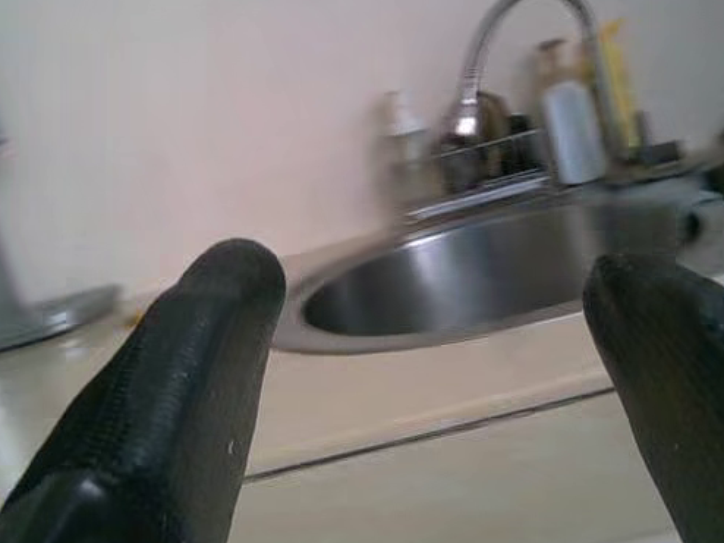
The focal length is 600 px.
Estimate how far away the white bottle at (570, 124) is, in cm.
77.8
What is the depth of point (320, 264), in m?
0.73
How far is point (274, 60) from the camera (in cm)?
83.2
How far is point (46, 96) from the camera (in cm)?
84.3
